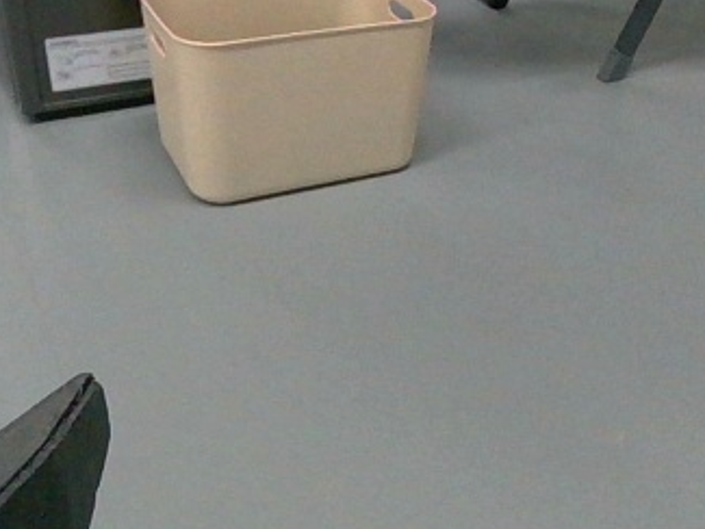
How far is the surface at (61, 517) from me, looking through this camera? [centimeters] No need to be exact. Roughly 9 centimeters from the viewpoint.
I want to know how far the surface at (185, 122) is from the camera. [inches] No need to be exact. Maybe 45 inches.
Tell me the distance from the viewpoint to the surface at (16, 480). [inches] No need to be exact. It's 3 inches away.
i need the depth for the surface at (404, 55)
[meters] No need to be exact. Approximately 1.18 meters.
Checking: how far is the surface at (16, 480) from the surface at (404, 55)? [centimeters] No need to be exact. approx 114 centimeters
